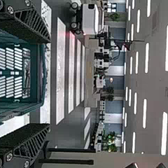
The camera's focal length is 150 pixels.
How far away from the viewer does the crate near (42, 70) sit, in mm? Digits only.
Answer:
501
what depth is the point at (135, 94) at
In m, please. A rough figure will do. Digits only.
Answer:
8.64
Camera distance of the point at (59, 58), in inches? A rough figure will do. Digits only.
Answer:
134
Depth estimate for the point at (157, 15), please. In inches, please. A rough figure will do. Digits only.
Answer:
194
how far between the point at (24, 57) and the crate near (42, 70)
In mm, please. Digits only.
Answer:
65
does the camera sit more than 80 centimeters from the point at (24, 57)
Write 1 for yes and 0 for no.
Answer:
0
